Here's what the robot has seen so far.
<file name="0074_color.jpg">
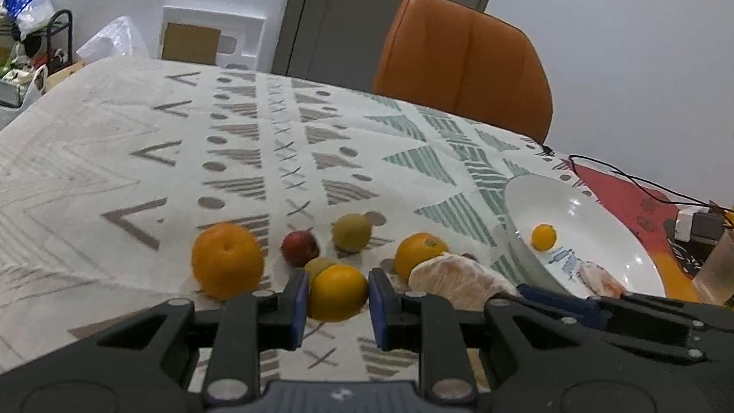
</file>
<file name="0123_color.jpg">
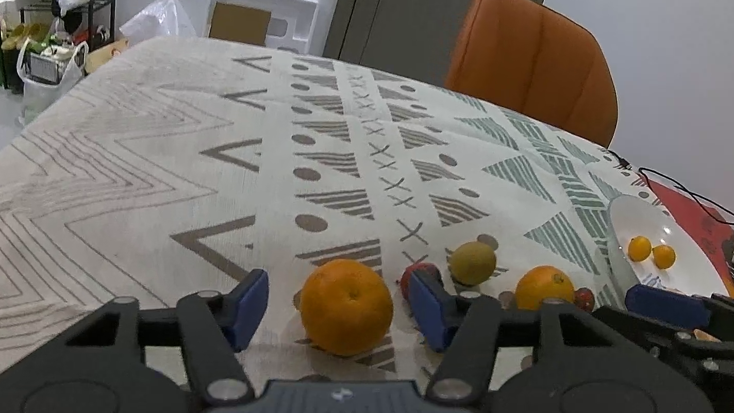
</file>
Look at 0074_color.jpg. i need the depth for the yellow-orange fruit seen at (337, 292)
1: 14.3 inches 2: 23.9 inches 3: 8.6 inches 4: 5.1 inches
4: 5.1 inches
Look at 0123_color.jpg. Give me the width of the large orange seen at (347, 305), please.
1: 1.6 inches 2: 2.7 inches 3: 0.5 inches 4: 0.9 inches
1: 1.6 inches
